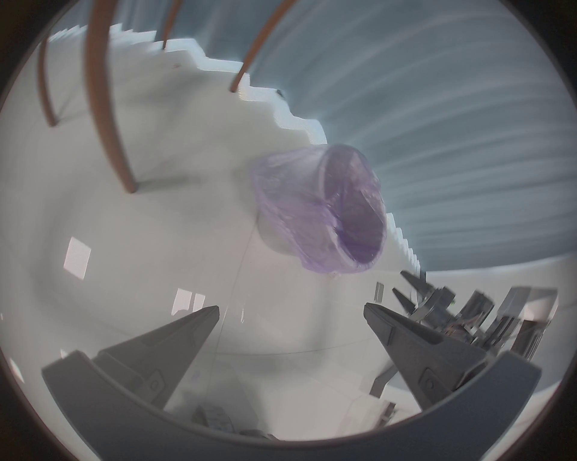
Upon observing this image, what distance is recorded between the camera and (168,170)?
310 millimetres

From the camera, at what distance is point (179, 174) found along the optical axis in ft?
1.078

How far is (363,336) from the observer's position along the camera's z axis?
0.651 meters

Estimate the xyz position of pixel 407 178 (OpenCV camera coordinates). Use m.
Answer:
(0.590, -0.261, 0.635)

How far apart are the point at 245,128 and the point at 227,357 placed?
0.683 metres

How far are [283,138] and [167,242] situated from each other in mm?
523

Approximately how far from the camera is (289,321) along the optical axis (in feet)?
1.446

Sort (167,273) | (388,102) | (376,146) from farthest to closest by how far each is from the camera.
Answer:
(376,146)
(388,102)
(167,273)

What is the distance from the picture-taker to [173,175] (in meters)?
0.318

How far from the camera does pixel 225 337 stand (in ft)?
1.092

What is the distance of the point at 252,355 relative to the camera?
1.177 feet

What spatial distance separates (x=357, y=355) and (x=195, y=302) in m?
0.792

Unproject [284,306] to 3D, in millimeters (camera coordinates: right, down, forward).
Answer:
(-10, 226, 441)

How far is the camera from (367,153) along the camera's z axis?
600mm

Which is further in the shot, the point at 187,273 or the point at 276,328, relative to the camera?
the point at 276,328

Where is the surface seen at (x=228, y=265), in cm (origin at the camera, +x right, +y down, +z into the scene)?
(-14.9, 8.5, 37.5)

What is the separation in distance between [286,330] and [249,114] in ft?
2.403

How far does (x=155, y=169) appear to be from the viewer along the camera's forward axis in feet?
0.950

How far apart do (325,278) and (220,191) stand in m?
0.449

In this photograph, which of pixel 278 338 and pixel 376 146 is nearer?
pixel 278 338

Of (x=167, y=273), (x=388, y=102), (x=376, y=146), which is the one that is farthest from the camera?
(x=376, y=146)

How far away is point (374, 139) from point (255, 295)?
0.659 m

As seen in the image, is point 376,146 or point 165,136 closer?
point 165,136
